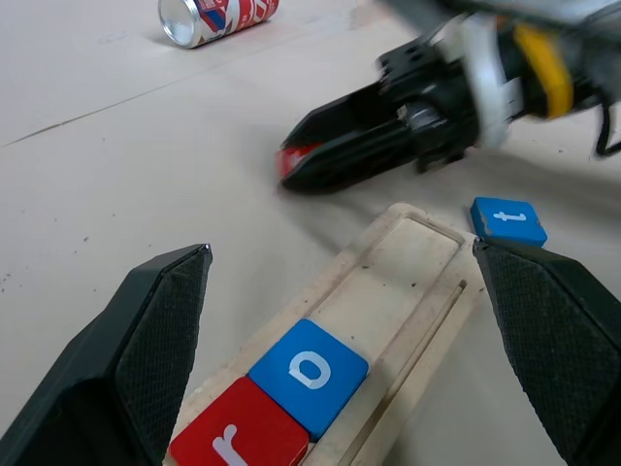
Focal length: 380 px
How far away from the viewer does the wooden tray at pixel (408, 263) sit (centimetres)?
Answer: 18.0
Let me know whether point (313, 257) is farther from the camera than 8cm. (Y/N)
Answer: Y
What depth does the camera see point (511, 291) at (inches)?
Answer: 3.3
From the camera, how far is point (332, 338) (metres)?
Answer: 0.139
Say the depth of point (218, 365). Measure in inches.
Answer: 5.5
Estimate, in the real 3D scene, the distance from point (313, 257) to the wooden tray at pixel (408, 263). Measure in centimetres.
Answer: 4.4
